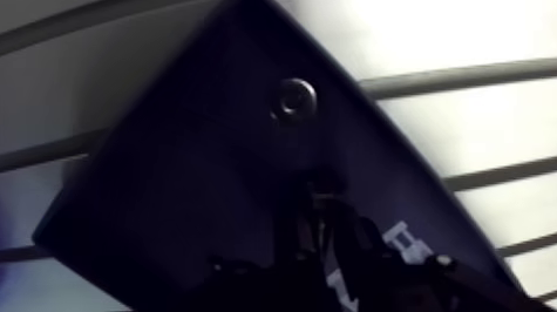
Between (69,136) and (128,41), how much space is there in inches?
1.87

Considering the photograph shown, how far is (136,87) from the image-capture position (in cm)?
16.3

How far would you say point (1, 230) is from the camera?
0.618 feet

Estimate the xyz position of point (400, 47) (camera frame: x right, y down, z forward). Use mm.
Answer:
(46, -41, 163)

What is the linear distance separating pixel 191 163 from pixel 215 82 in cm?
3.4

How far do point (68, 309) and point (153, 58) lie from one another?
14.6 cm

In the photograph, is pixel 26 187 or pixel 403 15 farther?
pixel 26 187

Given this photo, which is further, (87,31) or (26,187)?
(26,187)

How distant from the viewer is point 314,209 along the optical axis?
0.167m

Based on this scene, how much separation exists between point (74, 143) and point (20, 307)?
115mm

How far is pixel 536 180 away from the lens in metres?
0.196

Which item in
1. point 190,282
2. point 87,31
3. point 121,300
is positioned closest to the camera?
point 87,31

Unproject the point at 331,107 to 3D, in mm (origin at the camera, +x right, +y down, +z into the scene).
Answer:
(19, -18, 165)

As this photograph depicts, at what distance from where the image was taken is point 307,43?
0.150 m

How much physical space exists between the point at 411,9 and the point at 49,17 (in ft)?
0.445

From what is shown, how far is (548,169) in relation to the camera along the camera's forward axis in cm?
19.7

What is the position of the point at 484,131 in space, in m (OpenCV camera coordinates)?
(0.090, -0.011, 0.182)

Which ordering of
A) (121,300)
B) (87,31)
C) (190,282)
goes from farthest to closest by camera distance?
(190,282)
(121,300)
(87,31)

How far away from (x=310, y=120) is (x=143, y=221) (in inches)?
3.09

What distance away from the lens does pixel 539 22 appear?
160 millimetres

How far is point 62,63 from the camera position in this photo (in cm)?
15.6

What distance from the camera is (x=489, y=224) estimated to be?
20.6 cm
